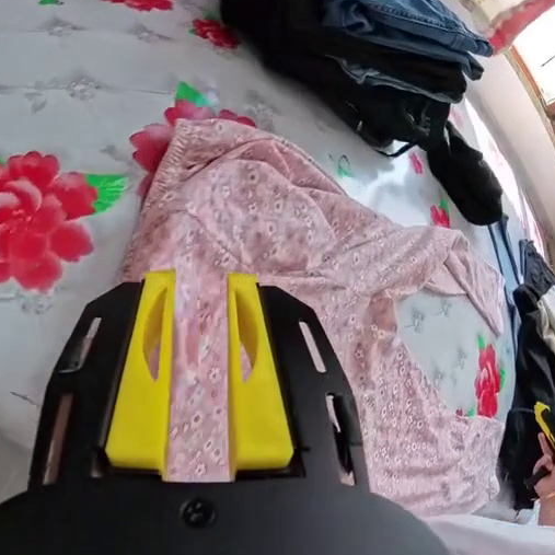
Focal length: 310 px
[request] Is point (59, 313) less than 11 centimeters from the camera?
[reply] Nope.
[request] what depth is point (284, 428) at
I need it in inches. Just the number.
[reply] 2.7
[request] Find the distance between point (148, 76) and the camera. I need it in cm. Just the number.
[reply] 28.0
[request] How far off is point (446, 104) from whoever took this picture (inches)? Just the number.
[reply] 18.7
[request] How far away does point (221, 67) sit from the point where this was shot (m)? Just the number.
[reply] 0.347
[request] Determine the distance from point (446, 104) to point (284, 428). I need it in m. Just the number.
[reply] 0.617
